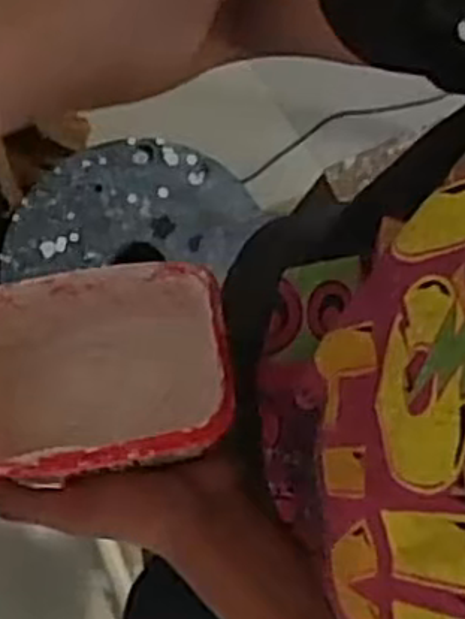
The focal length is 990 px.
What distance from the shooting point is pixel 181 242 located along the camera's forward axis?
1820 mm

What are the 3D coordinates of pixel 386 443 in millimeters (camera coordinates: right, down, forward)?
(58, 51, 380)

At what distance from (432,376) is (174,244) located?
149.5cm

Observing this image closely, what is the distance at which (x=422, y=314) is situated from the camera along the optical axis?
0.361 metres

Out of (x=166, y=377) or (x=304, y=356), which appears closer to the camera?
(x=304, y=356)

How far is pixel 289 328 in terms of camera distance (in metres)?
0.517

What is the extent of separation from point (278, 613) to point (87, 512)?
0.365 ft

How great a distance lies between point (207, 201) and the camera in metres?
1.843

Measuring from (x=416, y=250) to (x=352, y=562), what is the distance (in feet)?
0.453

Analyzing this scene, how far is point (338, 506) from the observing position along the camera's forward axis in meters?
0.434

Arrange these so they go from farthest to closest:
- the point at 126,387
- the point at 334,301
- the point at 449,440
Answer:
the point at 126,387, the point at 334,301, the point at 449,440

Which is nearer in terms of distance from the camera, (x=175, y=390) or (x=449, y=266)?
(x=449, y=266)

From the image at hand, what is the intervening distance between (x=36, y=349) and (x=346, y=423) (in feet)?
0.671

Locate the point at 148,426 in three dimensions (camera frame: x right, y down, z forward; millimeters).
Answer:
(-47, 65, 552)

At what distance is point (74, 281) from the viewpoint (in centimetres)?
52.6

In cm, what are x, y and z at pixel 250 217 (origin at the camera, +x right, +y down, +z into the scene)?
(3.4, -17.5, 188.2)

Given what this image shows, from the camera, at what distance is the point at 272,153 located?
77.67 inches

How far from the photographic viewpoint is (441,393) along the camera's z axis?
0.339 metres

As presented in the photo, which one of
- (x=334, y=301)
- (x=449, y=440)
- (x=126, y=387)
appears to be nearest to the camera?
(x=449, y=440)

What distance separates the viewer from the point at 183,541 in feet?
1.703

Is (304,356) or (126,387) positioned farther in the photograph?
(126,387)

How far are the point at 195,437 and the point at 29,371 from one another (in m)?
0.117

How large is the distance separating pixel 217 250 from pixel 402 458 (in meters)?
1.481
